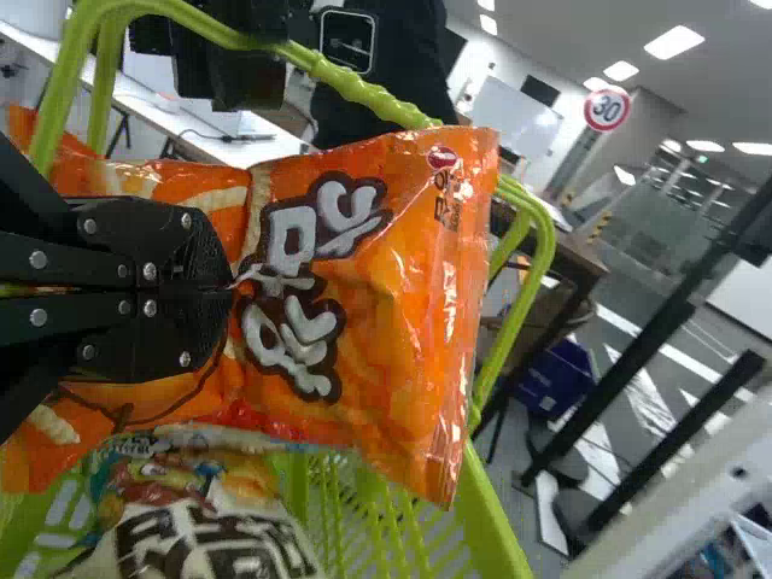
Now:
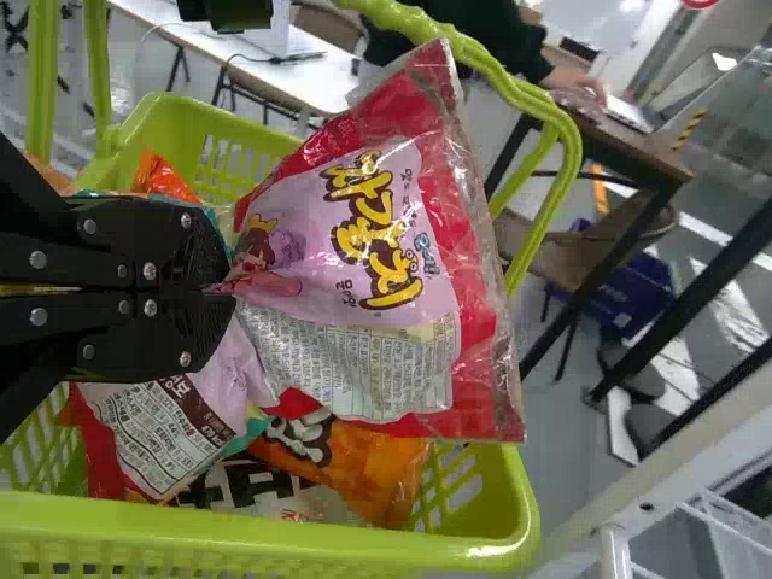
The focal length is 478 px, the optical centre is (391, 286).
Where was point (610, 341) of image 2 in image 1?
[538, 426]
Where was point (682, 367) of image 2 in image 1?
[603, 451]
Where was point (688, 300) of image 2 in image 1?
[605, 386]
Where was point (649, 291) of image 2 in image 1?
[571, 376]
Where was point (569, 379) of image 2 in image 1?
[500, 463]
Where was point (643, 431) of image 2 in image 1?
[570, 516]
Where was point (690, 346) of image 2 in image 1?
[609, 431]
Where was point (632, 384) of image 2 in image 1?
[558, 468]
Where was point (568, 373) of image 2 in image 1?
[498, 457]
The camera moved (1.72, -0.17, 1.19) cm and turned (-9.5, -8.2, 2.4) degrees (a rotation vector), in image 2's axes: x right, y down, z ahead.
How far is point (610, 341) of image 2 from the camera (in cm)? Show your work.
Match in image 1: (538, 426)
Lens distortion: small
Corrected for the turn = (538, 426) rotated by (9.5, 8.2, -2.4) degrees = (615, 341)
Parallax in x = 615 - 610 = 5 px, too small to triangulate
Depth ≈ 222.0 cm
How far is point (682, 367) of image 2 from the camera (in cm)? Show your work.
Match in image 1: (603, 451)
Lens distortion: small
Corrected for the turn = (603, 451) rotated by (9.5, 8.2, -2.4) degrees = (685, 365)
Parallax in x = 685 - 682 = 3 px, too small to triangulate
Depth ≈ 234.4 cm
